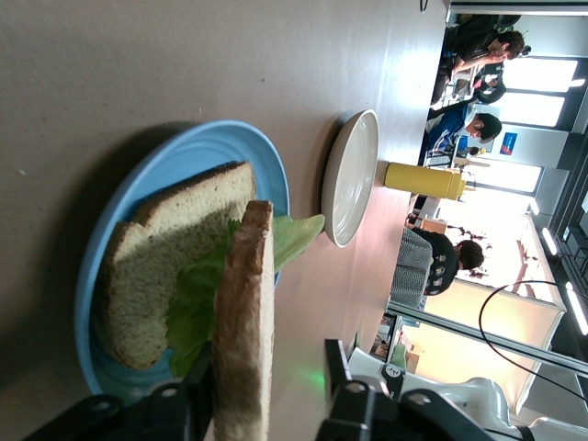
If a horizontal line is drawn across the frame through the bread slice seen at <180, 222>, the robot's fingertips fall below it.
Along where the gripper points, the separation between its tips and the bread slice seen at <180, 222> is 2.2 inches.
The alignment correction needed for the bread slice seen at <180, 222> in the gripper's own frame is 2.4 inches left and 2.3 inches up.
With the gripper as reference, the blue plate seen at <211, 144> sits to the left.
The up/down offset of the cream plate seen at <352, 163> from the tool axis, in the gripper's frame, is 4.8 inches up.
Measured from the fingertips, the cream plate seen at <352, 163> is 16.6 inches away.
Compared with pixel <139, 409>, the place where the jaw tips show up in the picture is higher.
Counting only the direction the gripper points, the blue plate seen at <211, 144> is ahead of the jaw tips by 3.3 inches.
